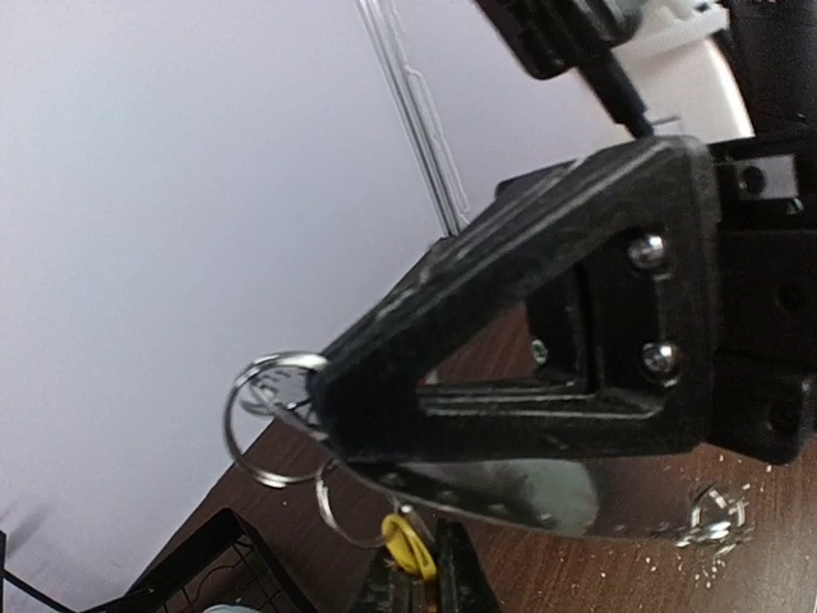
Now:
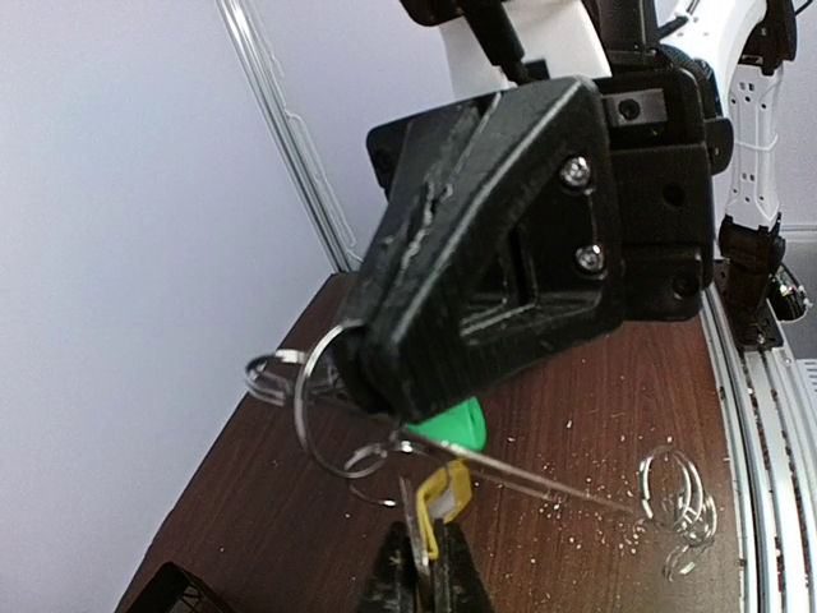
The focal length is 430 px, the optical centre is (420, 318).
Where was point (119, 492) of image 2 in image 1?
[190, 430]
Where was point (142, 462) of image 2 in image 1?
[218, 404]
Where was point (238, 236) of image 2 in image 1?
[347, 188]
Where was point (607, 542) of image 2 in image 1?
[683, 569]
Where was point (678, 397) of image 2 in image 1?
hidden
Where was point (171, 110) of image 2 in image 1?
[285, 55]
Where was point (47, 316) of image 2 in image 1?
[139, 249]
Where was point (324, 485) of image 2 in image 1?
hidden
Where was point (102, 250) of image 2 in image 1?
[203, 189]
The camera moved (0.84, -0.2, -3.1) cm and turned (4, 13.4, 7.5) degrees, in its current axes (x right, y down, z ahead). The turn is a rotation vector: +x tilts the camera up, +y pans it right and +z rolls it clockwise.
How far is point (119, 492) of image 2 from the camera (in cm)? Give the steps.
Match in image 1: (190, 430)
Lens distortion: too large to triangulate
Depth ≈ 45.0 cm
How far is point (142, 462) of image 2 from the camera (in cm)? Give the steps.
Match in image 1: (218, 404)
Lens distortion: too large to triangulate
Depth ≈ 49.1 cm
